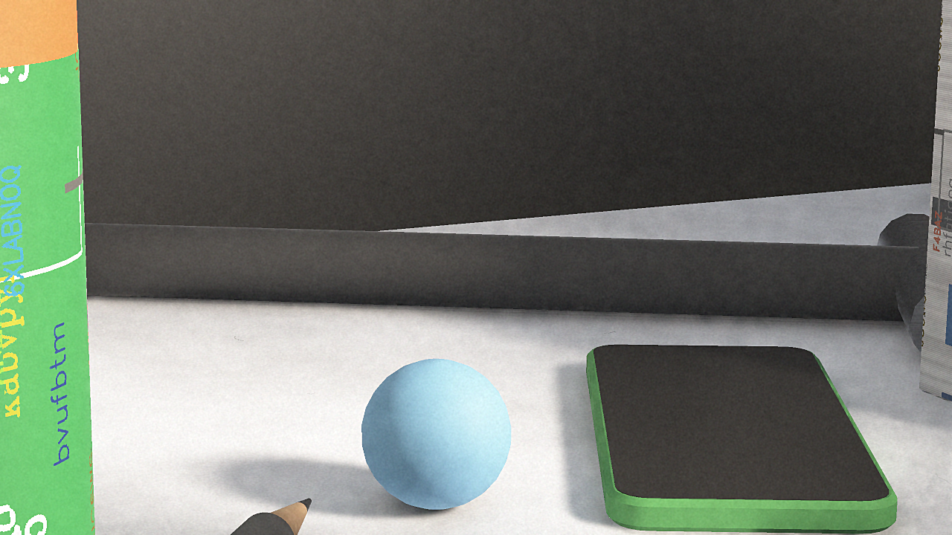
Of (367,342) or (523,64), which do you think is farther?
(523,64)

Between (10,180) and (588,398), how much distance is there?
0.272m

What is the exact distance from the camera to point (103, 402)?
1.911ft

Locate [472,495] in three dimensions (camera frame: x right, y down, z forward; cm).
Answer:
(-0.1, 5.5, 48.8)

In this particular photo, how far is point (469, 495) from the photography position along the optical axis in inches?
19.17

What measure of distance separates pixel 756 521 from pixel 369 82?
1.540ft

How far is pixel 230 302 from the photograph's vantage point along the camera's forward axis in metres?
0.700

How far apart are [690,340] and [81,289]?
0.317m

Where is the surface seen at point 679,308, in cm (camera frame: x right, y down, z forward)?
(6.8, 1.4, 67.9)

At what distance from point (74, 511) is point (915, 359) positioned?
337mm

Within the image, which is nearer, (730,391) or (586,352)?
(730,391)

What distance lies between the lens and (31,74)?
1.146ft

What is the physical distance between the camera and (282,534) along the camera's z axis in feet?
1.473

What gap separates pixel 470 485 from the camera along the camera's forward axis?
484 millimetres

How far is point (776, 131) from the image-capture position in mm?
1013

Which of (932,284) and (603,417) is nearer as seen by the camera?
(603,417)

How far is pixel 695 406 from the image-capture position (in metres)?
0.555

